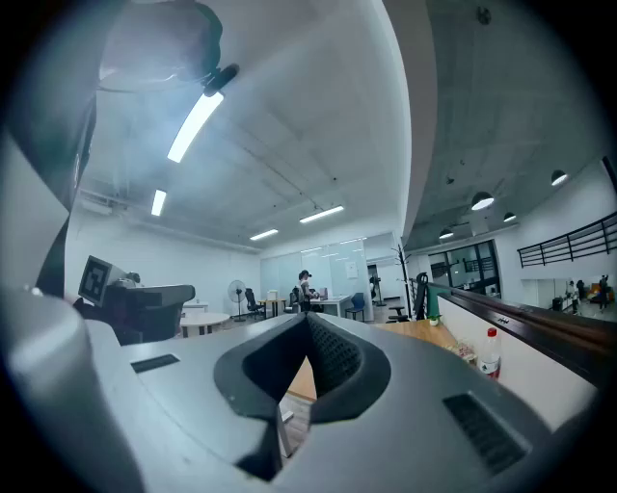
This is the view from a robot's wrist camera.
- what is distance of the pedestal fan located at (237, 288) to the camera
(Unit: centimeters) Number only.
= 524.9
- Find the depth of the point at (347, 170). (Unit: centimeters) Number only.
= 352.7
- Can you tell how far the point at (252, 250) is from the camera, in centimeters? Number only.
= 641.9
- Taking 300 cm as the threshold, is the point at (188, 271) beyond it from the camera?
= Yes
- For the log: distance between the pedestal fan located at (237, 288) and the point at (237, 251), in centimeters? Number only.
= 154.3
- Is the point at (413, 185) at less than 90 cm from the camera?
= No
